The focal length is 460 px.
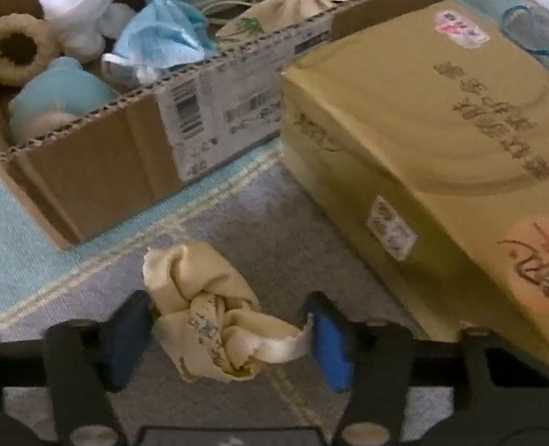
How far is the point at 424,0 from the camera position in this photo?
187 mm

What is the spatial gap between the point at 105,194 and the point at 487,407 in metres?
0.146

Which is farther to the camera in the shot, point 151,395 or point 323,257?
point 323,257

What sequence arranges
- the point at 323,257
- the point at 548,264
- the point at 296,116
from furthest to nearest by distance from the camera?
1. the point at 323,257
2. the point at 296,116
3. the point at 548,264

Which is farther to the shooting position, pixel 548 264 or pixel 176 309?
pixel 176 309

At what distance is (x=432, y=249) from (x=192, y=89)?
93 millimetres

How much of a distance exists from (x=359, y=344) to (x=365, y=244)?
0.251ft

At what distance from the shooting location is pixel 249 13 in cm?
21.2

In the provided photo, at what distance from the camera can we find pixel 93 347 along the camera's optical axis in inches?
3.63

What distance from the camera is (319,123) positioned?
0.150 meters

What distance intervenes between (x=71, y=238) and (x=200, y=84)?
0.268 feet

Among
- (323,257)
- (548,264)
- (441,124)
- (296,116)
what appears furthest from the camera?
(323,257)

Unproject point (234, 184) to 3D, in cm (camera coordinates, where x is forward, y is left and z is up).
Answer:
(19.8, 1.7, 1.7)

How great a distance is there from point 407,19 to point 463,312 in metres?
0.112

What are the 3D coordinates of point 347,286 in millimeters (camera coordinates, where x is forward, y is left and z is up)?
(175, -28, -25)

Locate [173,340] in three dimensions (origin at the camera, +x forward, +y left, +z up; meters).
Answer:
(0.140, 0.031, -0.038)

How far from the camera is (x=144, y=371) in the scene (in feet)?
0.519

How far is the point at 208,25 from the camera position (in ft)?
0.716

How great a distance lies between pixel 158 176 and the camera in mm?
177

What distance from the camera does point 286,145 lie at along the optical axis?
178mm

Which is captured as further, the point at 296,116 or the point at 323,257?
the point at 323,257

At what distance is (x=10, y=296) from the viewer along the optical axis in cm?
17.1

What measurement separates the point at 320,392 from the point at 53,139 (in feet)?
0.404
